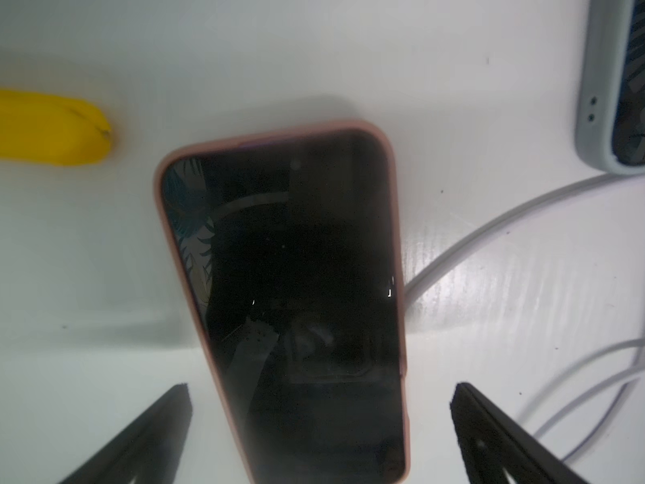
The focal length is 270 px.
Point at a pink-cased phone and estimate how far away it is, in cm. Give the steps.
Position in the image: (289, 273)
Edges: (192, 314), (403, 300)
Span in pixels = √((403 - 192)² + (314 - 300)²) = 211 px
True span ≈ 7.6 cm
Distance from the camera = focal length × true span / span in pixels = 270 × 7.6 / 211 = 9.7 cm
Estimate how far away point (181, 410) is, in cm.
9.0
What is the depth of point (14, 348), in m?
0.107
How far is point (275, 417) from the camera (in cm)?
11.5
